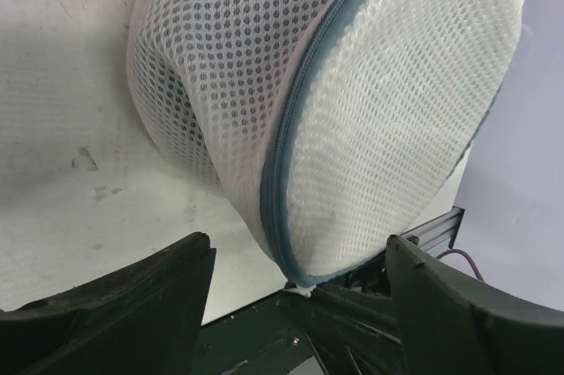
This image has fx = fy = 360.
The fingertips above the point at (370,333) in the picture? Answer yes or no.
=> yes
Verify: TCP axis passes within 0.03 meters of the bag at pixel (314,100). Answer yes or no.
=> no
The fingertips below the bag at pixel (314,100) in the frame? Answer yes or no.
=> yes
